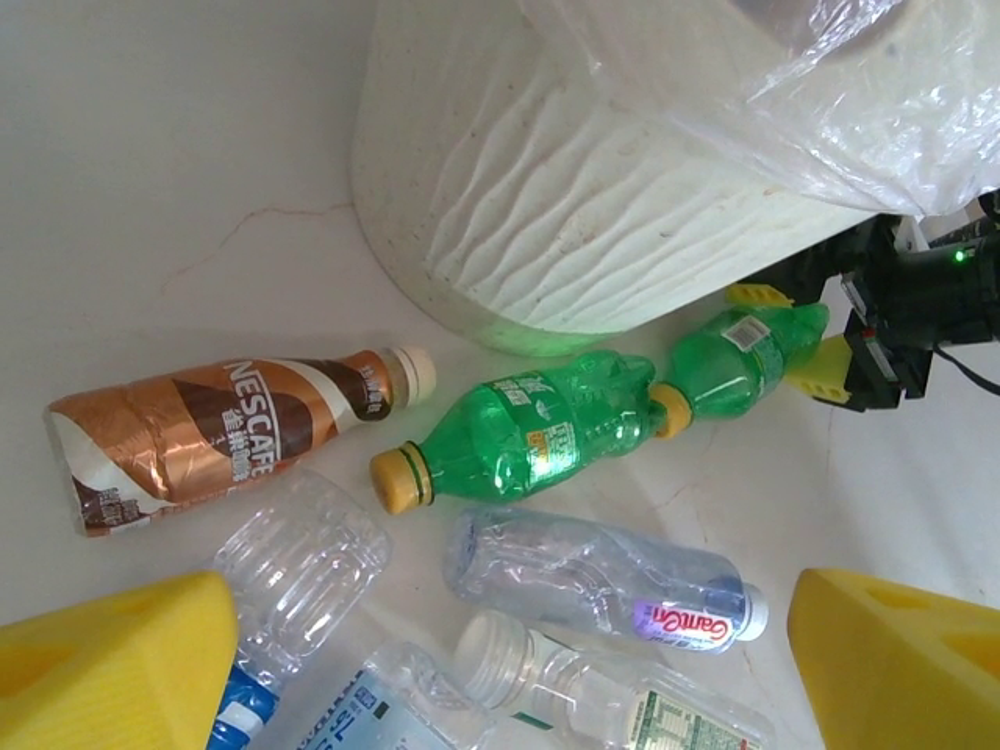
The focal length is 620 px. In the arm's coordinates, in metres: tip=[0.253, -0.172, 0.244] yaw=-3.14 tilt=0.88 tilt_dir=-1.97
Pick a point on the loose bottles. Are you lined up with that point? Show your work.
Loose bottles: pixel (592, 571)
Spot straight below the gripper: (327, 599)
Offset right in the image ≈ 0.126 m
Offset up in the image ≈ 0.012 m
Image right, in the arm's axes = (cos(yaw), sin(yaw)) = (cos(-3.14), sin(-3.14)) = (-1.000, -0.002)
Image up, in the arm's axes = (-sin(yaw), cos(yaw)) = (0.002, -1.000)
Move = offset right × image right + offset up × image up = 0.126 × (-1.000, -0.002) + 0.012 × (0.002, -1.000) = (-0.126, -0.012) m
Goal = tip + move = (0.253, -0.172) + (-0.126, -0.012) = (0.127, -0.184) m
Length of the move = √((-0.126)² + (-0.012)²) = 0.127 m
Lined up (within 0.02 m)? 0.127 ≥ 0.02, so no
